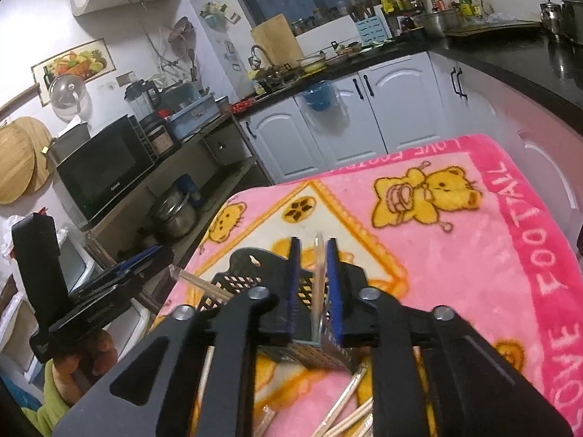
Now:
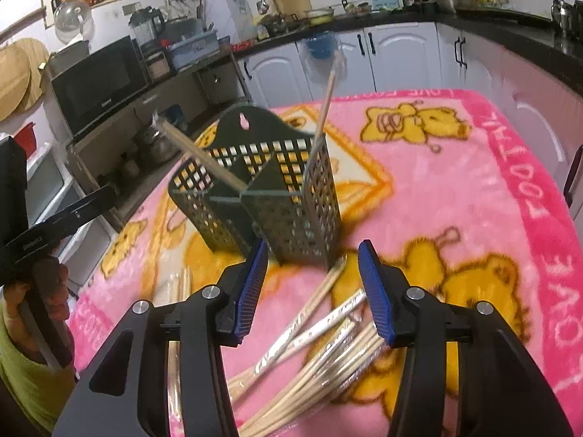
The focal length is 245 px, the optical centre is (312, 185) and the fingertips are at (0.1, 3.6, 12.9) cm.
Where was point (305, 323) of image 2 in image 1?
[336, 418]
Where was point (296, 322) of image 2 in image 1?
[328, 417]
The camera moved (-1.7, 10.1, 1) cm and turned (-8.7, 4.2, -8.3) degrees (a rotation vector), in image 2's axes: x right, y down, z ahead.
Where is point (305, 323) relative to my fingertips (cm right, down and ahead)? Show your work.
Match in image 1: (336, 418)
Lens distortion: too large to triangulate
Depth by eye ≈ 20.6 cm
Right of the camera ≈ -0.7 cm
Down from the camera ≈ 13.2 cm
From the fingertips = (right, down, depth) − fingertips = (-0.7, 13.2, 20.6) − (0.1, 3.6, 12.9) = (-0.8, 9.6, 7.7) cm
Between the fingers? no
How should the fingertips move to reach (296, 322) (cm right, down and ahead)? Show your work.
Match in image 1: (328, 417)
Lens distortion: too large to triangulate
Depth by eye ≈ 20.7 cm
Right of the camera ≈ -1.6 cm
Down from the camera ≈ 13.1 cm
From the fingertips = (right, down, depth) − fingertips = (-1.6, 13.1, 20.7) − (0.1, 3.6, 12.9) = (-1.7, 9.5, 7.8) cm
Between the fingers? no
